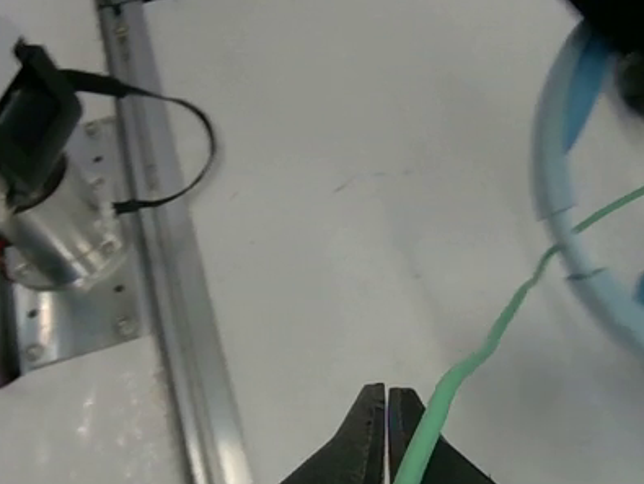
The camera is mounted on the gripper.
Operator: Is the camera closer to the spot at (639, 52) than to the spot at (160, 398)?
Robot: yes
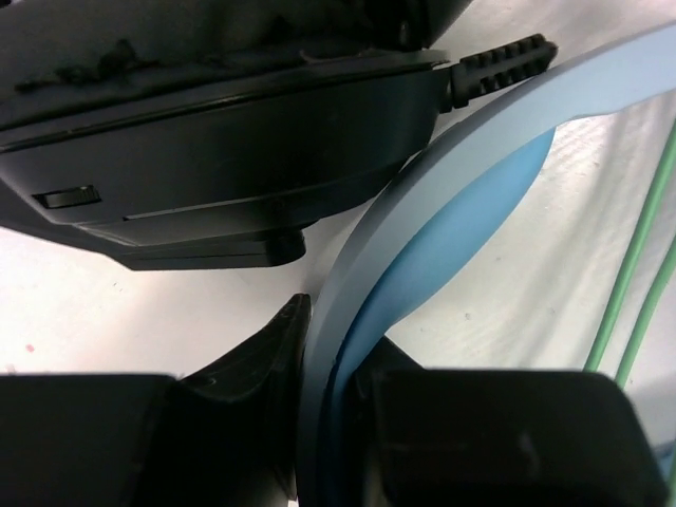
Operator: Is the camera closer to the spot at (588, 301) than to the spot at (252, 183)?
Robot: no
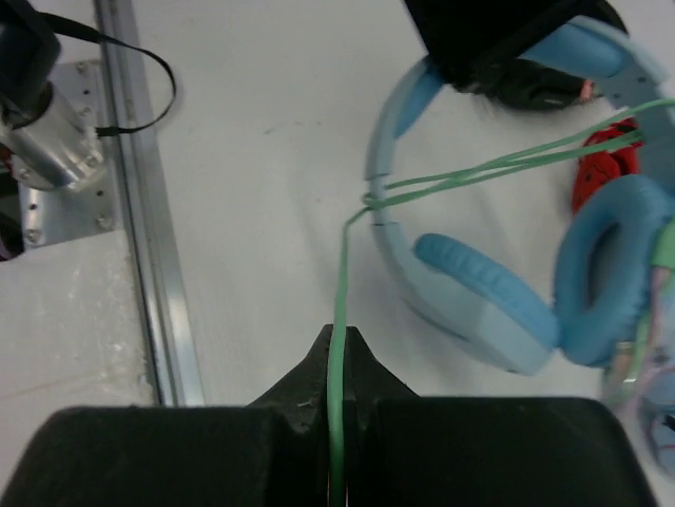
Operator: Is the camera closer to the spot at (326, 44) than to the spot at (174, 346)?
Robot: no
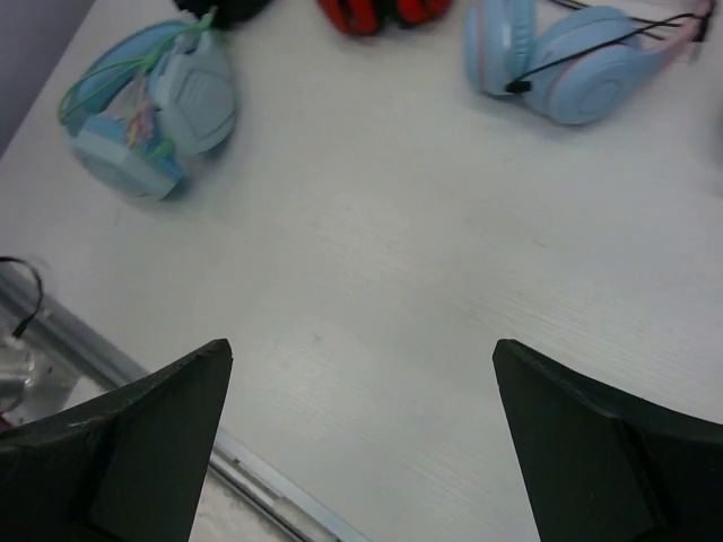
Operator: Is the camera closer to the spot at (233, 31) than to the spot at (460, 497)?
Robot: no
